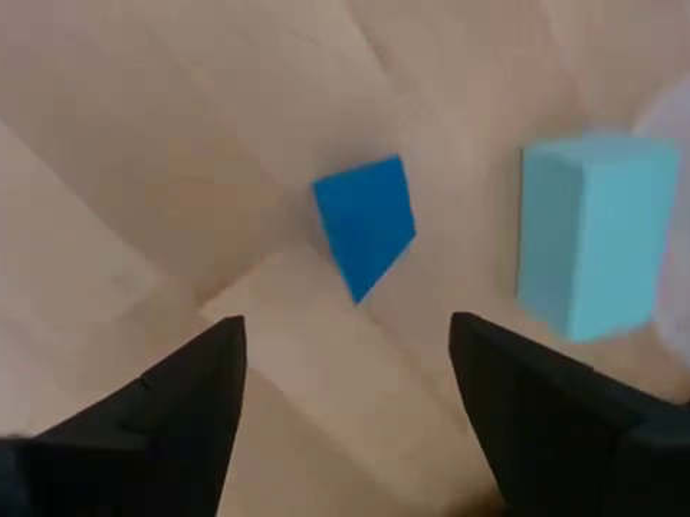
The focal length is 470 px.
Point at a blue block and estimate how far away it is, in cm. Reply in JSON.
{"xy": [361, 194], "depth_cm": 14.7}
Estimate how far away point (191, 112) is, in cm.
13.2
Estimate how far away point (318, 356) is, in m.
0.17
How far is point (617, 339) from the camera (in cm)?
19.4
